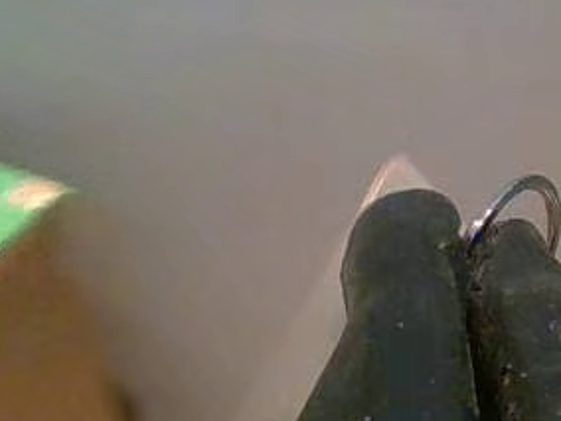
Q1. From the viewpoint of this shot, is the point at (433,109) under 30 cm away? Return a boolean.
A1. False

Q2. The point at (401,236) and the point at (324,412): distance?
A2. 2.6 cm.

Q3. Need to know the nearer one: the point at (324,412) or the point at (46,232).
A3. The point at (324,412).

Q4. i need the depth for the point at (401,236)
A4. 8.4 cm.

Q5. Guess how far the point at (492,293) is from the lens.
A5. 7.4 cm.

